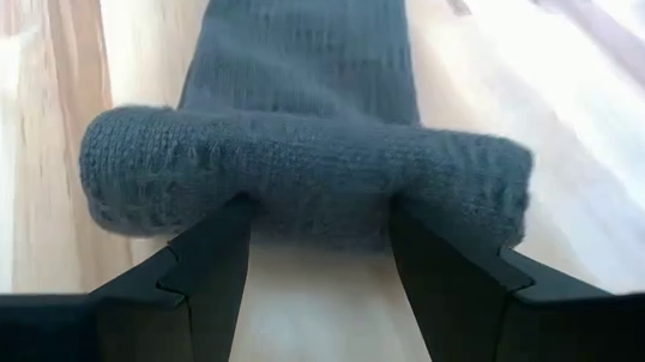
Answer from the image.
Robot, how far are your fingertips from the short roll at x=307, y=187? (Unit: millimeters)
10 mm
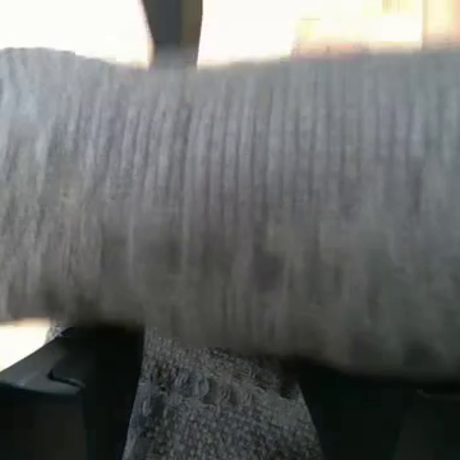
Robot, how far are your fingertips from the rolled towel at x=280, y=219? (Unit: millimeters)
55 mm
